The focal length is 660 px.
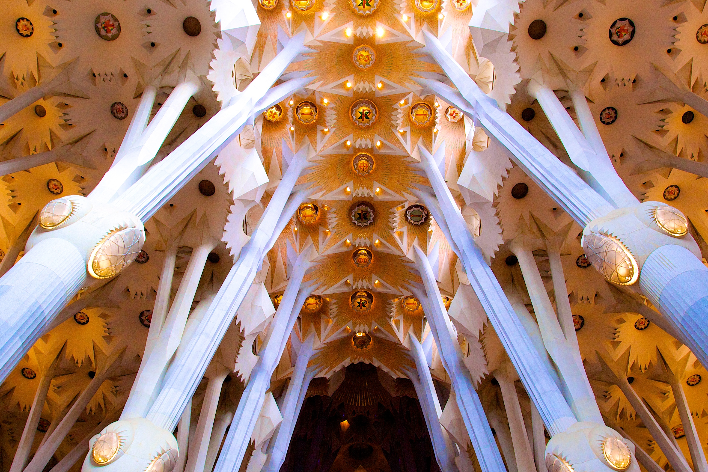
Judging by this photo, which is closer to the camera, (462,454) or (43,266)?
(43,266)

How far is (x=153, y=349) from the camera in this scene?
12.4 meters

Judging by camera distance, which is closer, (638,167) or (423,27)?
(638,167)

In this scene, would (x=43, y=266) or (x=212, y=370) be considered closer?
(x=43, y=266)

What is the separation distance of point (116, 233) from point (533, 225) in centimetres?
1046

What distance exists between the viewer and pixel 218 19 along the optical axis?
1334 centimetres

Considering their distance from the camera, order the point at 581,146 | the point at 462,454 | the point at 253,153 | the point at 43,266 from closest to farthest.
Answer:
the point at 43,266 < the point at 581,146 < the point at 253,153 < the point at 462,454

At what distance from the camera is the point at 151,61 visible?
546 inches

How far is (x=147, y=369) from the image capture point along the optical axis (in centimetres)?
1194

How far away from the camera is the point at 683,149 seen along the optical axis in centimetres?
1566

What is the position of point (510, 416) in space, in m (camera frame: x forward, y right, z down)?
(16.73, 3.95, 4.55)

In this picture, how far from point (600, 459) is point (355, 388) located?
1829cm

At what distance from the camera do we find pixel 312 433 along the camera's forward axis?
2734 cm

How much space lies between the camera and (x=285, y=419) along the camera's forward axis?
66.3 feet

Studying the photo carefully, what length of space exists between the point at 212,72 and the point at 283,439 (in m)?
11.1

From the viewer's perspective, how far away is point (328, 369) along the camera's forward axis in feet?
81.1

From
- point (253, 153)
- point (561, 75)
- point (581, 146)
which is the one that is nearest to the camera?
point (581, 146)

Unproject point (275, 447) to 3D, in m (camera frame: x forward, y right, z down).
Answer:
(19.21, -2.26, 6.12)

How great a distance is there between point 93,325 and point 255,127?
7344 mm

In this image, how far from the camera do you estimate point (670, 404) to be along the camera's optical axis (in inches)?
779

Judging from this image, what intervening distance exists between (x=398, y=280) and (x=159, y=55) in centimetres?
1194

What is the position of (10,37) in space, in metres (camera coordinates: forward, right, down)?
(14.47, -7.56, -4.39)

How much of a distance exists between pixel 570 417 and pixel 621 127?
6.93 metres
